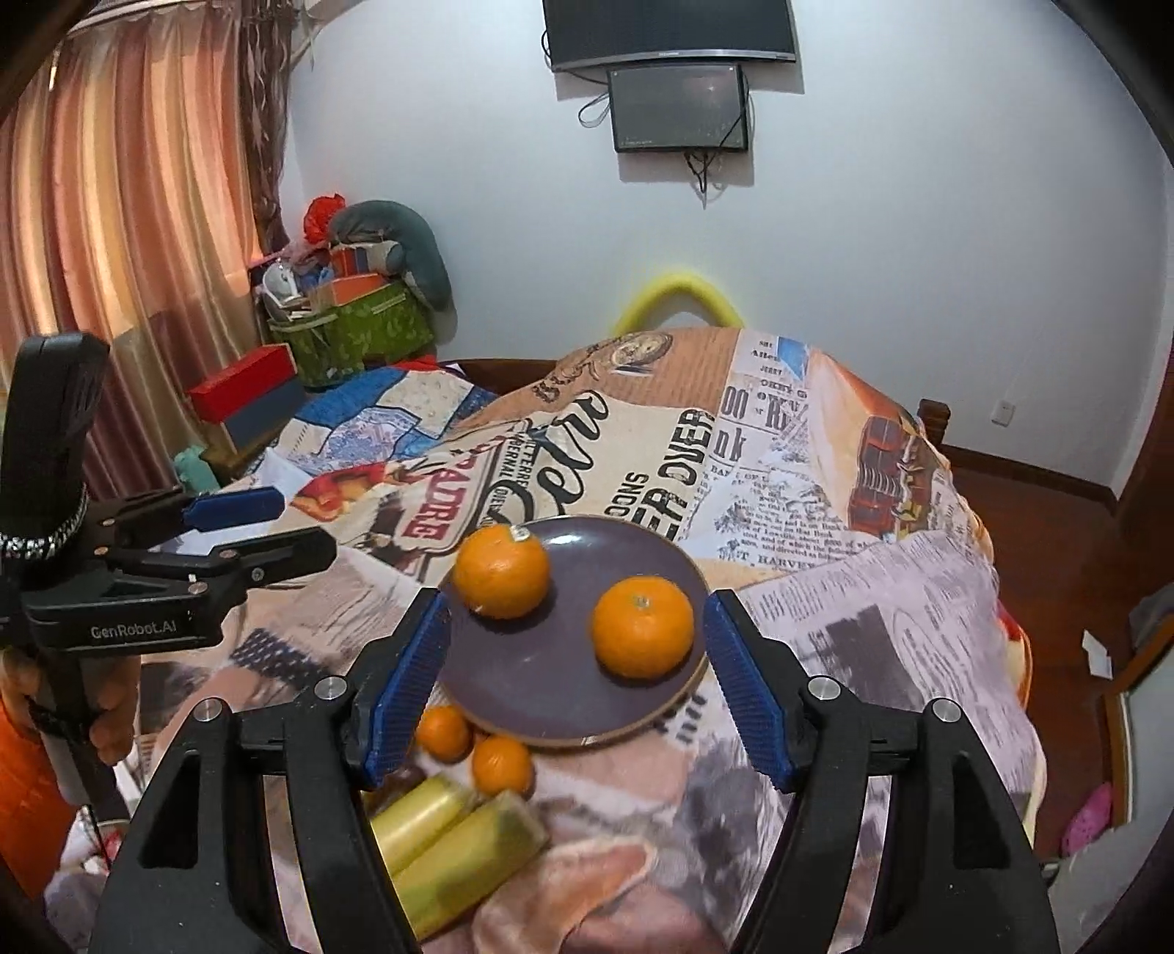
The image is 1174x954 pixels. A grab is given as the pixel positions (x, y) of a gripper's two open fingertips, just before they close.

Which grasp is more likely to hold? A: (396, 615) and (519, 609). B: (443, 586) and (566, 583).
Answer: B

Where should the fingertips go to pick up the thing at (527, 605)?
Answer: [[445, 578], [566, 575]]

